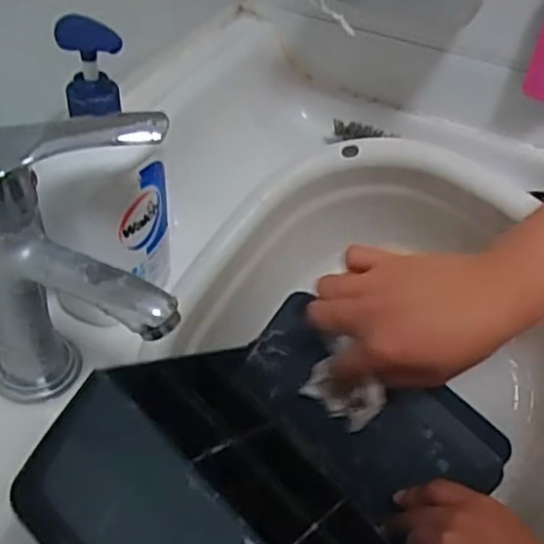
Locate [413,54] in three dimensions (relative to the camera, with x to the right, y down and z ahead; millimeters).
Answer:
(134, -204, 638)

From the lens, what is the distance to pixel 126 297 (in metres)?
0.347

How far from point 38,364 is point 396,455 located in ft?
0.787

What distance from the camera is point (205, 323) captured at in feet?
1.675

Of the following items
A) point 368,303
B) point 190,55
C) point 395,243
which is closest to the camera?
point 368,303

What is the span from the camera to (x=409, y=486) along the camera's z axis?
0.412 m

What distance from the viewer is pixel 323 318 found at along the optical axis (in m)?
0.407

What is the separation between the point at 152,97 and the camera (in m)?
0.581

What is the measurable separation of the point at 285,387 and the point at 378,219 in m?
0.159

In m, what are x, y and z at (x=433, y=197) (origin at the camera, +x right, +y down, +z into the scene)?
(0.118, -0.054, 0.489)

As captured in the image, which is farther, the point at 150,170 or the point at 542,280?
the point at 150,170

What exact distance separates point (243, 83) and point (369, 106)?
13.1 centimetres

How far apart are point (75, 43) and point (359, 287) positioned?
0.207 metres

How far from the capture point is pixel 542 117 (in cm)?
61.4

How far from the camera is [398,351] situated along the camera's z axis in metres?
0.373

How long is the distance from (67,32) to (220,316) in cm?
22.9

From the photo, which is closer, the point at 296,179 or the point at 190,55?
the point at 296,179

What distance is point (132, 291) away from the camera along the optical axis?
1.146ft

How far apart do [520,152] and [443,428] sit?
33.6 cm

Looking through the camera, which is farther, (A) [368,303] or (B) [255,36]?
(B) [255,36]

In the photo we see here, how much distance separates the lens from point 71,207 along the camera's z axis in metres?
0.428

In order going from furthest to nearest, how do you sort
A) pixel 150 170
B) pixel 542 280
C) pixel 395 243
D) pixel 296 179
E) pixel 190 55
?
pixel 190 55 → pixel 395 243 → pixel 296 179 → pixel 150 170 → pixel 542 280

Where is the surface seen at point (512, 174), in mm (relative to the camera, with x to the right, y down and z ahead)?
(229, -92, 636)
